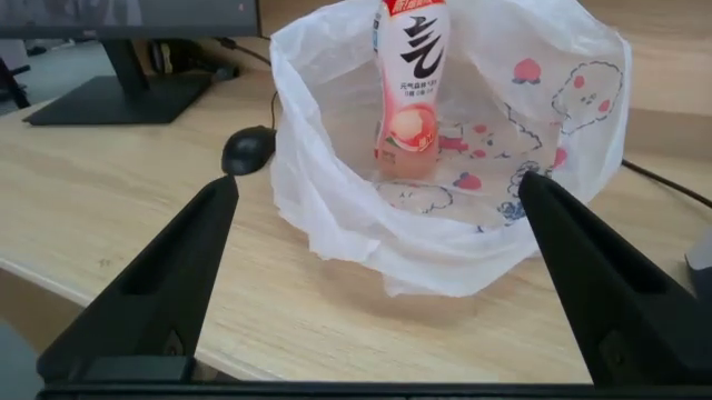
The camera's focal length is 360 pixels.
Would you say the point at [543, 191] is behind the pink drink bottle near [411, 90], depth-wise, from the camera's view? Answer: Nope
The white shopping bag near [446, 167] is how far from the camera in inches? Answer: 16
Straight-line distance, the point at [126, 52] to the pink drink bottle near [411, 90] in inches? Answer: 20
